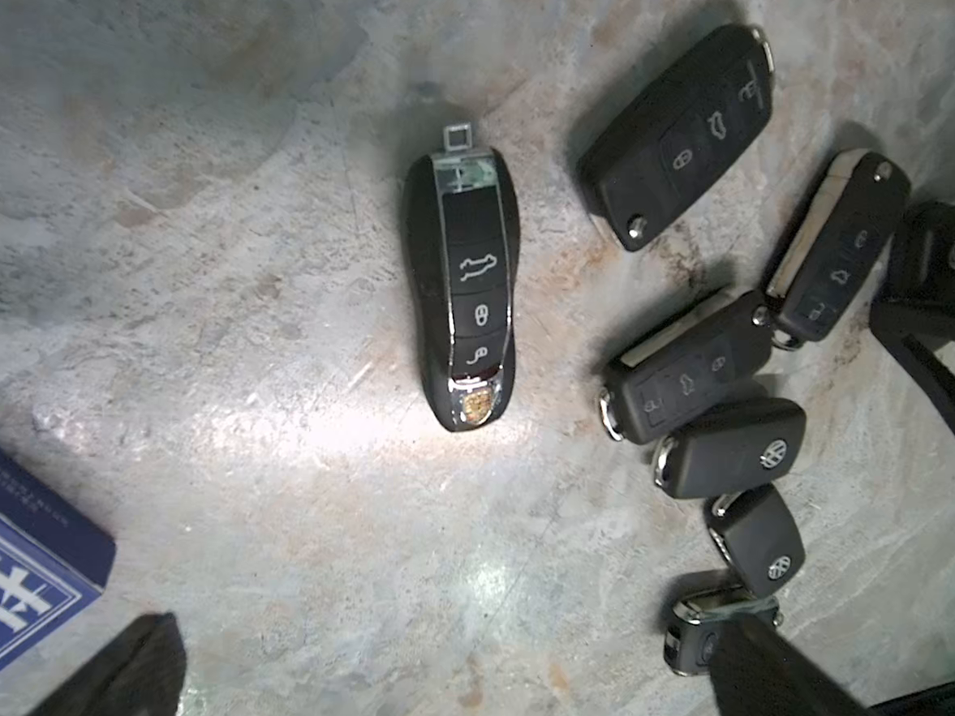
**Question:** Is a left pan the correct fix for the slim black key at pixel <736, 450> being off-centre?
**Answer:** no

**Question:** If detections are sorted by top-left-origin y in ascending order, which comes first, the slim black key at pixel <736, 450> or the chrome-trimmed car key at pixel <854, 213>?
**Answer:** the chrome-trimmed car key

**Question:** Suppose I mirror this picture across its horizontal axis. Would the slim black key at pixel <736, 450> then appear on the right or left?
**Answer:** right

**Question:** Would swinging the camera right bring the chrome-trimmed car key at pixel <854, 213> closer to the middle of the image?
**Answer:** yes

